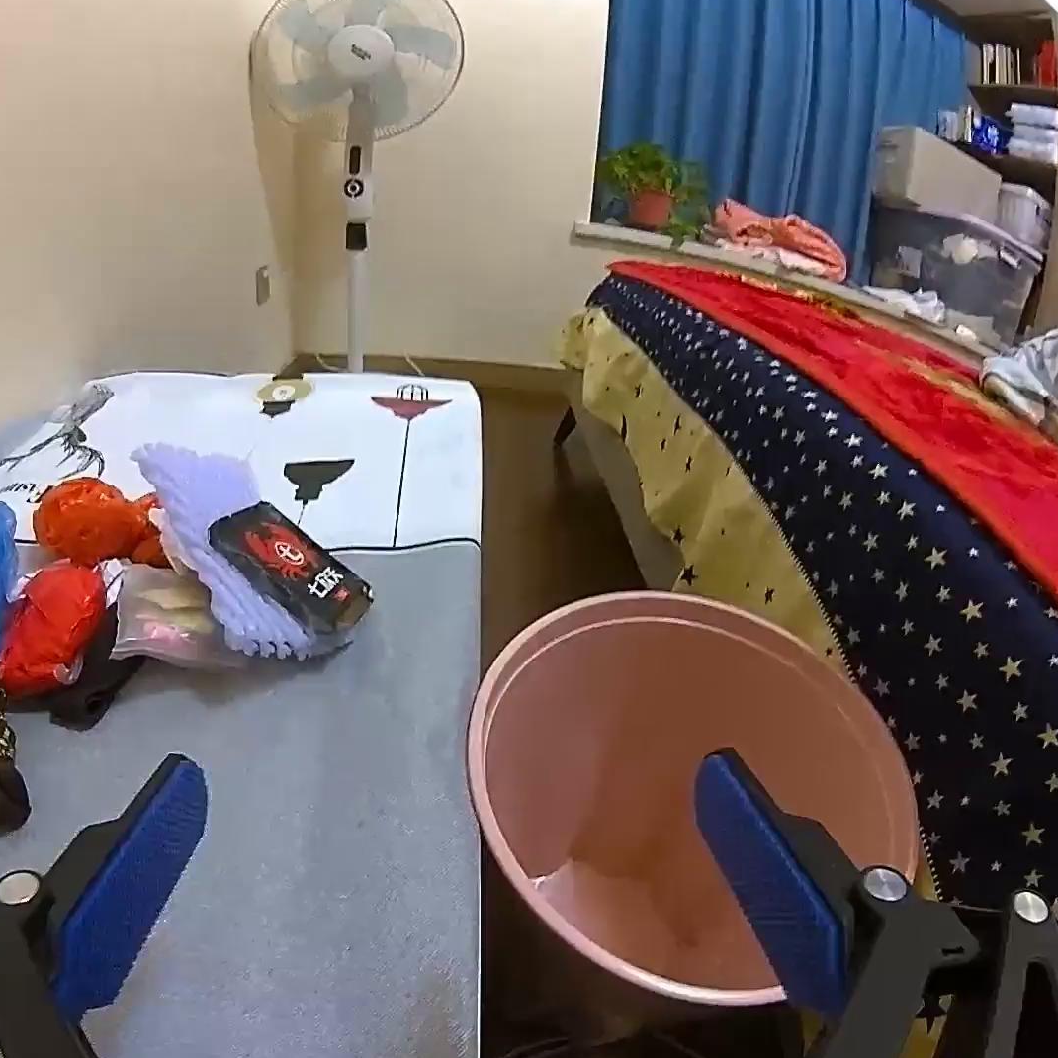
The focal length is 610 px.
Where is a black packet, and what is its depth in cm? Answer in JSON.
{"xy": [259, 541], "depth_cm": 30.0}
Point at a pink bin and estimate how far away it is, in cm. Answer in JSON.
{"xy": [599, 715], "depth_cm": 38.5}
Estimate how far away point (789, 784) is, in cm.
33.7
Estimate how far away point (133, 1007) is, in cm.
15.4
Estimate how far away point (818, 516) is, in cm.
36.0
